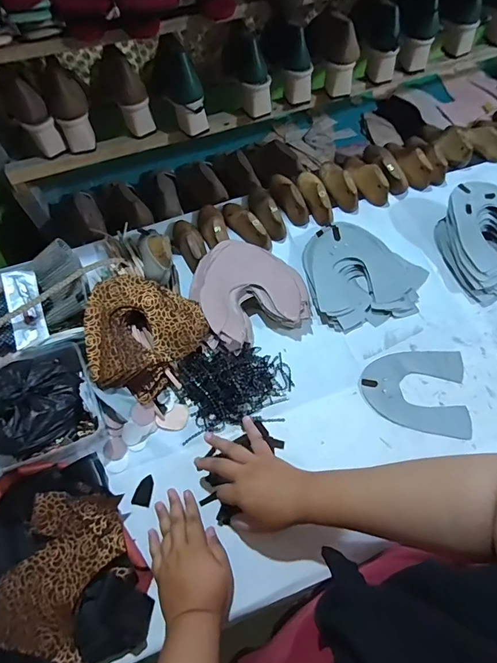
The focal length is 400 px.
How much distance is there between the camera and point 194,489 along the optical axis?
1.945ft

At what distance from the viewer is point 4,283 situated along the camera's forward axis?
690mm

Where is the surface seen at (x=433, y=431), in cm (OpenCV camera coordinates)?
(28.6, 15.5, 62.1)

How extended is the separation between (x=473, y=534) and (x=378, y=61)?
877 mm

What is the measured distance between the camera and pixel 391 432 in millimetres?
620

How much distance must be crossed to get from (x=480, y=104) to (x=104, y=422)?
1.345 metres

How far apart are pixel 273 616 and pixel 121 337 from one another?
49.4 centimetres

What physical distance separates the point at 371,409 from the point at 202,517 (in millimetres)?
306

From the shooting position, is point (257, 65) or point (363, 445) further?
point (257, 65)

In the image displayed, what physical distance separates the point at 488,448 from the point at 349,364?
238 millimetres

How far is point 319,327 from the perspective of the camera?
2.347ft

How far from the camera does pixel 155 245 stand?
2.343ft

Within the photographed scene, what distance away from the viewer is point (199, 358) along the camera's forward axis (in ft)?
2.176

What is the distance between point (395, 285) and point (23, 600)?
0.733m

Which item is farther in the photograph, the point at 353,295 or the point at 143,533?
the point at 353,295

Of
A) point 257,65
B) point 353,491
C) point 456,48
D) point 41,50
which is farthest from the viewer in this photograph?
point 456,48

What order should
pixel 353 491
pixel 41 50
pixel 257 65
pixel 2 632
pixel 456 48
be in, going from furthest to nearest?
pixel 456 48 > pixel 257 65 > pixel 41 50 > pixel 2 632 > pixel 353 491

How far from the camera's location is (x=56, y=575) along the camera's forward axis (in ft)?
1.724

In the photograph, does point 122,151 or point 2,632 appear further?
point 122,151

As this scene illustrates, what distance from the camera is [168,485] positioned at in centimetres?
59.7

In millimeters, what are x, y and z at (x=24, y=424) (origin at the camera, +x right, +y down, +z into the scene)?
(-301, 125, 548)

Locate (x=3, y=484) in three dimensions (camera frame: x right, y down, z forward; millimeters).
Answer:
(-368, 231, 612)

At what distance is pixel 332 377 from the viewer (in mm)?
672
